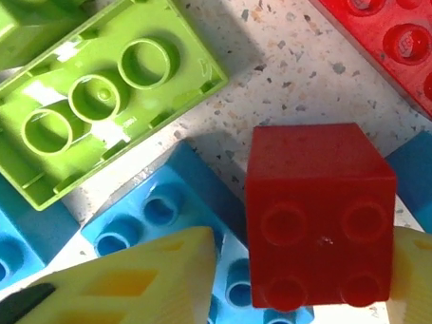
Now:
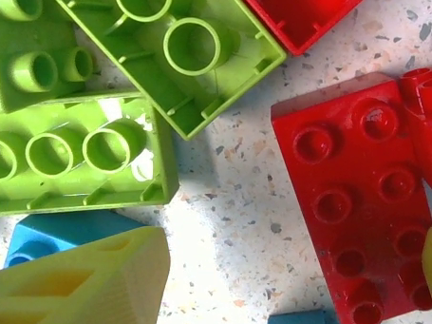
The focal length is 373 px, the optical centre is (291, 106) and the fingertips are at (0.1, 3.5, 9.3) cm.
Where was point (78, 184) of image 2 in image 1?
[136, 122]
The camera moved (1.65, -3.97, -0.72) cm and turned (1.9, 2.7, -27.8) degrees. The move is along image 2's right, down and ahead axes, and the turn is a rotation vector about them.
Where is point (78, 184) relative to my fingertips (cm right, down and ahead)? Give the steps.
In image 1: (136, 122)
Lens distortion: small
Without the rotation = (136, 122) rotated by (-1.9, -2.7, 27.8) degrees = (124, 55)
Disparity in y = 55 - 184 = -129 px
Pixels from centre = 55 - 106 = -51 px
Depth = (focal length * move down - pixels from centre * move ahead) / disparity = (373 * (-3.97) - (-51) * (-0.72)) / (-129) = (-1480.81 - 36.72) / (-129) = -1517.53 / (-129) = 11.8 cm
Right of the camera = (x - centre x) * depth / focal length = (78 - 291) * 11.8 / 373 = -6.7 cm
Down from the camera = (y - centre y) * depth / focal length = (184 - 106) * 11.8 / 373 = 2.5 cm
Offset = (right, down, depth) - fingertips = (-6.7, 2.5, 11.8) - (0.1, 3.5, 9.3) = (-6.8, -1.0, 2.5) cm
Between the fingers? no
